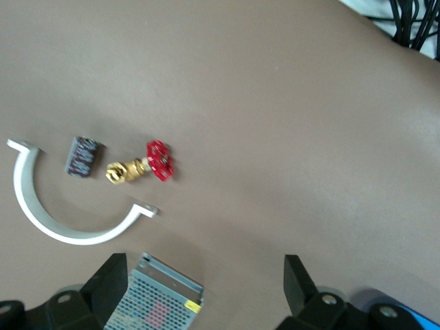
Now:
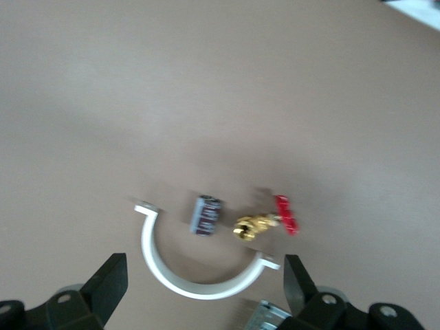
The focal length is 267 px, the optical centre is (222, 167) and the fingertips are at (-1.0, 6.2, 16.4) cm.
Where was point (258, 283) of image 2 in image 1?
[138, 233]
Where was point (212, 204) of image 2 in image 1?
[85, 143]
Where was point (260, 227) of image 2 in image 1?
[134, 172]
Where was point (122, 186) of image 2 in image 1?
[0, 123]
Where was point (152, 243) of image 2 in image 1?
[28, 183]
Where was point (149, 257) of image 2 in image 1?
[20, 195]
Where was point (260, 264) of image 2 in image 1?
[136, 211]
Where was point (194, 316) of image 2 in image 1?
[71, 264]
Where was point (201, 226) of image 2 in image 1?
[73, 165]
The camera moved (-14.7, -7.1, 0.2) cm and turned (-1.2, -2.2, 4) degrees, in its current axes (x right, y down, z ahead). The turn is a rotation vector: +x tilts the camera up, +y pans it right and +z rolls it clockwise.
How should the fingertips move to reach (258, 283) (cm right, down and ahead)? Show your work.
Same point in image 1: (138, 233)
Lens distortion: small
Without the rotation = (138, 233) rotated by (1.2, 2.2, -4) degrees = (154, 232)
Parallax in x = 154 - 258 = -104 px
Pixels from centre = 154 - 222 = -68 px
Depth = (focal length * move right - pixels from centre * move ahead) / parallax = (267 * (-14.7) - (-68) * 0.2) / (-104) = (-3924.9 - (-13.6)) / (-104) = -3911.3 / (-104) = 37.6 cm
Right of the camera = (x - centre x) * depth / focal length = (258 - 222) * 37.6 / 267 = 5.1 cm
Down from the camera = (y - centre y) * depth / focal length = (283 - 167) * 37.6 / 267 = 16.3 cm
Offset = (right, down, depth) - fingertips = (5.1, 16.3, 37.6) - (-1.0, 6.2, 16.4) = (6.1, 10.1, 21.2) cm
Between the fingers? no
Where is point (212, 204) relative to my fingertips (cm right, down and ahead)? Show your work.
Same point in image 1: (85, 143)
Lens distortion: small
Without the rotation = (85, 143) rotated by (1.2, 2.2, -4) degrees = (96, 147)
Parallax in x = 96 - 212 = -116 px
Pixels from centre = 96 - 222 = -126 px
Depth = (focal length * move right - pixels from centre * move ahead) / parallax = (267 * (-14.7) - (-126) * 0.2) / (-116) = (-3924.9 - (-25.2)) / (-116) = -3899.7 / (-116) = 33.6 cm
Right of the camera = (x - centre x) * depth / focal length = (212 - 222) * 33.6 / 267 = -1.3 cm
Down from the camera = (y - centre y) * depth / focal length = (204 - 167) * 33.6 / 267 = 4.7 cm
Offset = (right, down, depth) - fingertips = (-1.3, 4.7, 33.6) - (-1.0, 6.2, 16.4) = (-0.3, -1.5, 17.2) cm
Between the fingers? no
